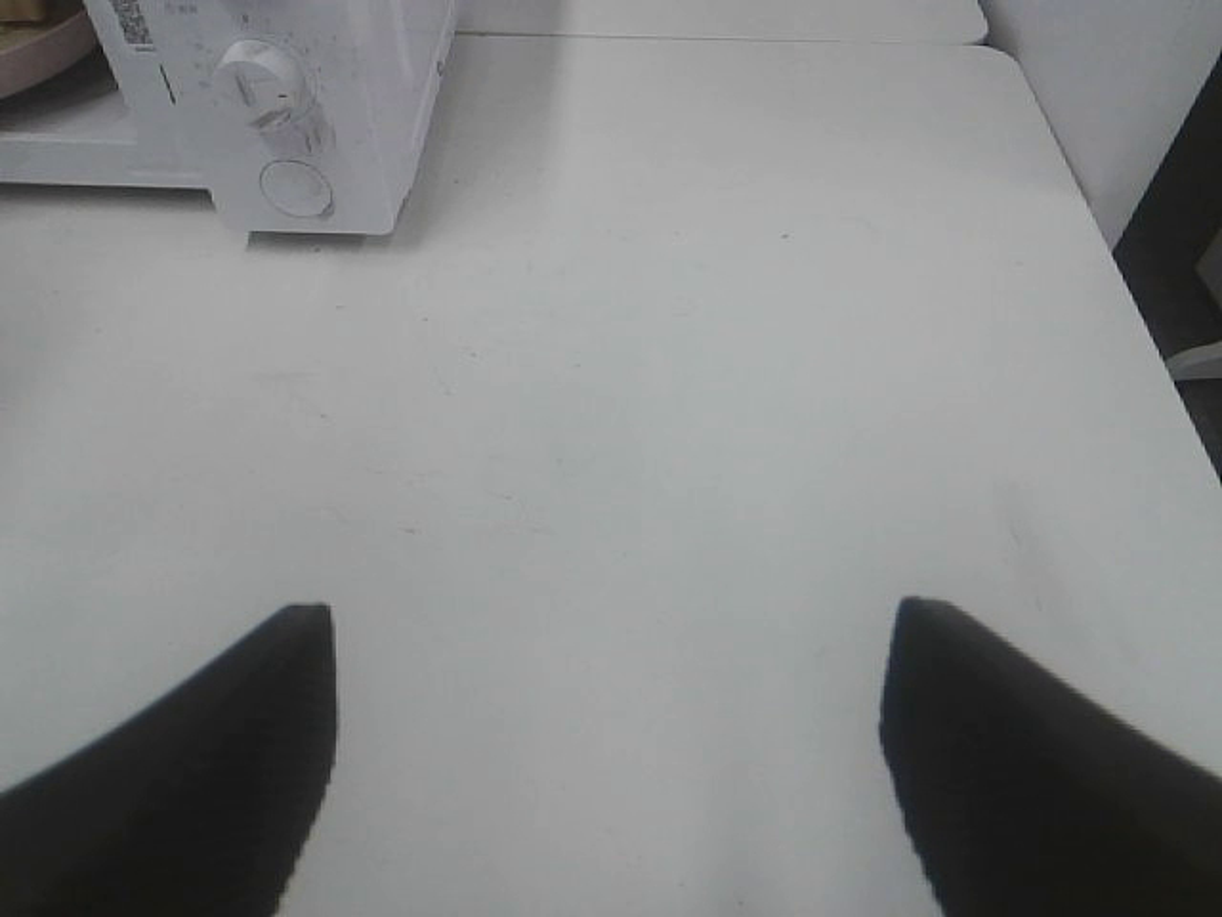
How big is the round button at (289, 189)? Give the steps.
Physical size: about 3.7 cm
Edge pixels: (260, 189), (331, 189)
Apparent size = 331 - 260 = 71 px
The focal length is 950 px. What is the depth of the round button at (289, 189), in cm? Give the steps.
Distance from the camera = focal length * physical size / apparent size = 950 * 3.7 / 71 = 49.5 cm
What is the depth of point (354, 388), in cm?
47.0
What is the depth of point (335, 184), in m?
0.50
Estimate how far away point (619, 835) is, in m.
0.33
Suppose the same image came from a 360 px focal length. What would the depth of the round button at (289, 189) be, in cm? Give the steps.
Distance from the camera = focal length * physical size / apparent size = 360 * 3.7 / 71 = 18.8 cm
